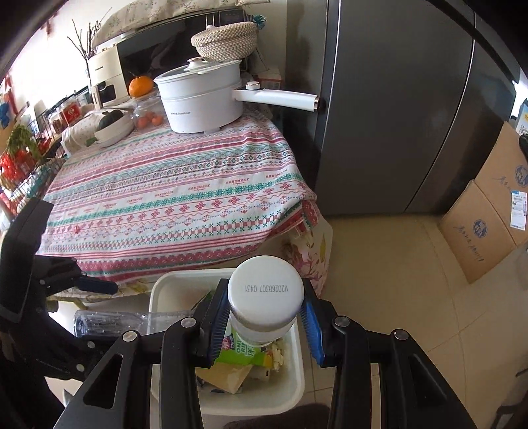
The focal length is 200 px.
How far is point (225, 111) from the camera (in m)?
0.435
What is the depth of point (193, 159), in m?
0.401
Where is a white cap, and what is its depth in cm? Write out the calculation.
Pixel: (265, 294)
Opposite edges: (265, 255), (265, 332)
Span in the image = 332 − 255 = 77 px
Real span ≈ 4.2 cm
Distance = focal length × real span / span in the image = 200 × 4.2 / 77 = 10.9 cm
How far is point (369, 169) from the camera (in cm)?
49.1
